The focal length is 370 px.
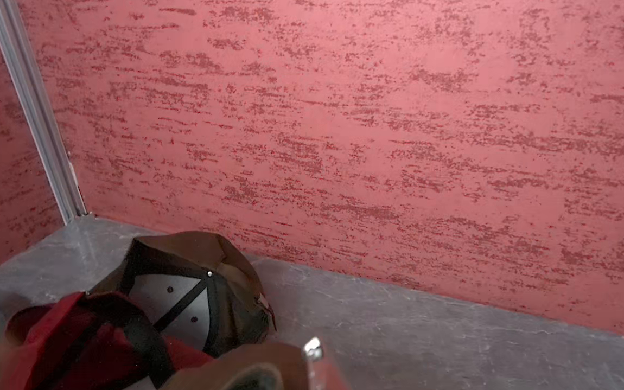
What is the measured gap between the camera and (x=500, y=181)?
48.3 centimetres

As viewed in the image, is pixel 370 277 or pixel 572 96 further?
pixel 370 277

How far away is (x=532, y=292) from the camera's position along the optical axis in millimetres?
530

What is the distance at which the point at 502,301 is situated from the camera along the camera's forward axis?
0.55 meters

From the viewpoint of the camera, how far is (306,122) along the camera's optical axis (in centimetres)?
55.2

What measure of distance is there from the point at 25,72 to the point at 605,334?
105.7 cm

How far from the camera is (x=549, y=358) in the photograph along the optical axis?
48.0 cm

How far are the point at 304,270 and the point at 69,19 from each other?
0.56m

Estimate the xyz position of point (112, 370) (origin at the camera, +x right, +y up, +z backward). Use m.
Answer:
(-0.237, -0.195, -0.436)

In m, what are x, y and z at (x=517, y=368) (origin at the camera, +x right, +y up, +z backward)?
(0.276, -0.216, -0.470)

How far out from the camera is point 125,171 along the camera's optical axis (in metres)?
0.75

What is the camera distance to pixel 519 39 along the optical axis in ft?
1.35

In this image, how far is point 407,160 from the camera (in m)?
0.52

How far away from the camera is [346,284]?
61.5cm

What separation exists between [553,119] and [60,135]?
34.42 inches

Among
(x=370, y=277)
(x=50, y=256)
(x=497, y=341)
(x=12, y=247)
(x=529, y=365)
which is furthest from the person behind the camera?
(x=12, y=247)

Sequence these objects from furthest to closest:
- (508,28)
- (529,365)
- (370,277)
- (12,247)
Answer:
(12,247), (370,277), (529,365), (508,28)

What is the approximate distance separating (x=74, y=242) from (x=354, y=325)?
0.57m

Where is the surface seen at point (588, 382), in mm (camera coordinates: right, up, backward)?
(357, -226, -449)

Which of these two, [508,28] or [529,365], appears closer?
[508,28]

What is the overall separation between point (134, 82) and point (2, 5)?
10.18 inches

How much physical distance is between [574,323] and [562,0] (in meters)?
0.42

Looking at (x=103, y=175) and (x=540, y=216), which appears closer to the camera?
(x=540, y=216)
